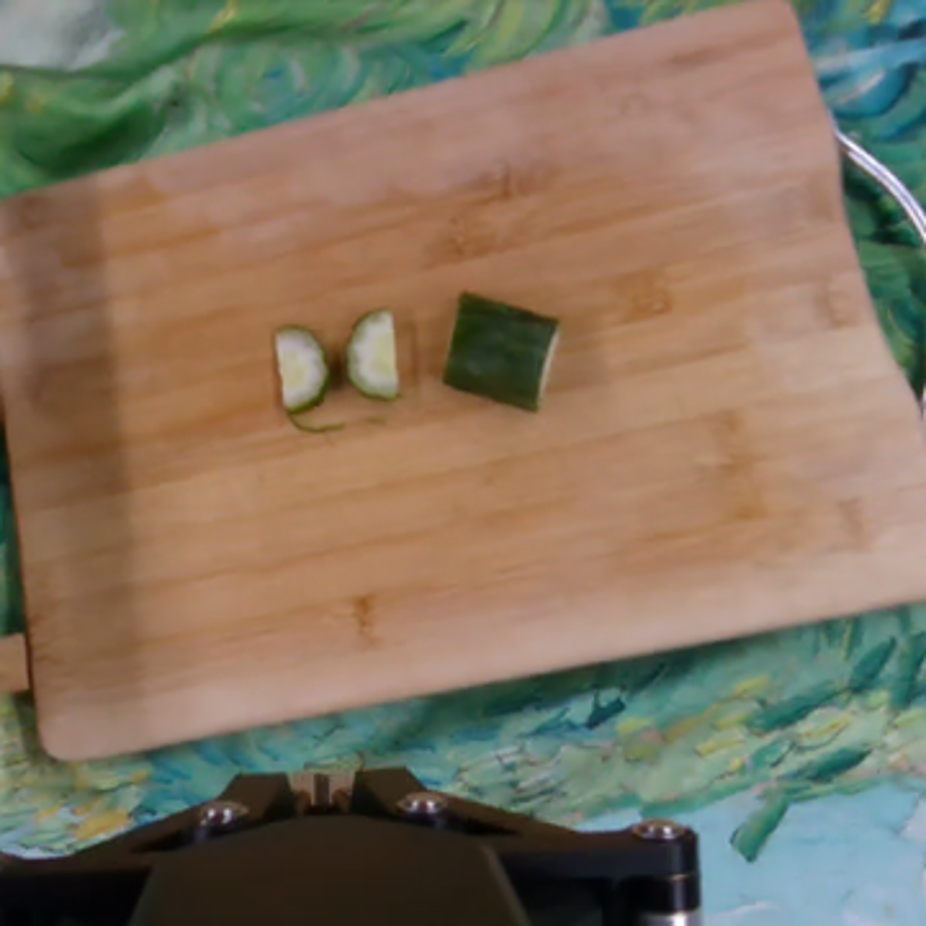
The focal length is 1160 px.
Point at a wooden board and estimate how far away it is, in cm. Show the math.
Pixel: (281, 574)
Opposite edges: (14, 462), (867, 295)
Span in the image = sqrt((867 - 14)^2 + (462 - 295)^2) = 869 px
Physical span ≈ 33.1 cm
Depth = focal length * physical span / span in the image = 1160 * 33.1 / 869 = 44.2 cm
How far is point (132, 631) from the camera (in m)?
0.447
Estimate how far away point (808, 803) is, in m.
0.401
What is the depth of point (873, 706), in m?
0.403
